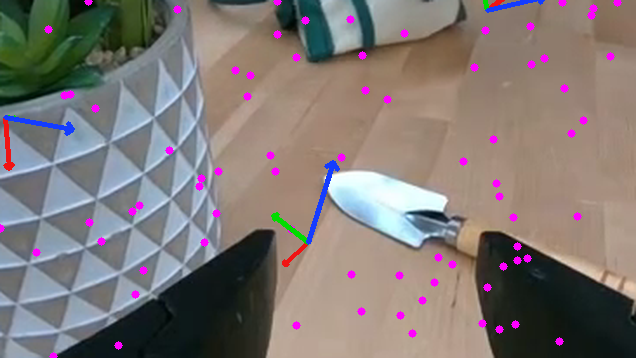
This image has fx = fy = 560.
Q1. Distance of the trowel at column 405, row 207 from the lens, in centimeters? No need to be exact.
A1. 30

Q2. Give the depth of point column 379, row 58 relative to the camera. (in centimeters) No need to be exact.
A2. 45

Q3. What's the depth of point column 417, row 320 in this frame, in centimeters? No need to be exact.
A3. 25

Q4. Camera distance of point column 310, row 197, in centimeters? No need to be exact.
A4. 32

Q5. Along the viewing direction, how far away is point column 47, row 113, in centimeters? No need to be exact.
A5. 16

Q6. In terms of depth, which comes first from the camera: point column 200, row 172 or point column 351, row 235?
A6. point column 200, row 172

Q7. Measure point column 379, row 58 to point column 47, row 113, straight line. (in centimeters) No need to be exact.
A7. 33

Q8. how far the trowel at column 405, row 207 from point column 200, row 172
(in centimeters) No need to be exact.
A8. 12

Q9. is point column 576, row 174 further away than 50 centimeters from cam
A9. no

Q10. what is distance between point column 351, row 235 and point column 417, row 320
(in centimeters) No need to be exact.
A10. 6

